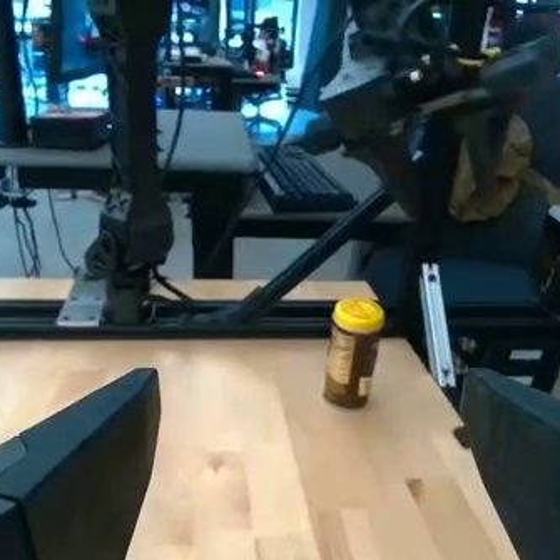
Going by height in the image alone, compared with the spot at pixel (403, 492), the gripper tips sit higher.
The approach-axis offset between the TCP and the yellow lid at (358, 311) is 40.8cm.
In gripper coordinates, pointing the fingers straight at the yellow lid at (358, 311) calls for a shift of 8.6cm right and 13.3cm down.
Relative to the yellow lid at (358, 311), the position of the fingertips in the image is lower.
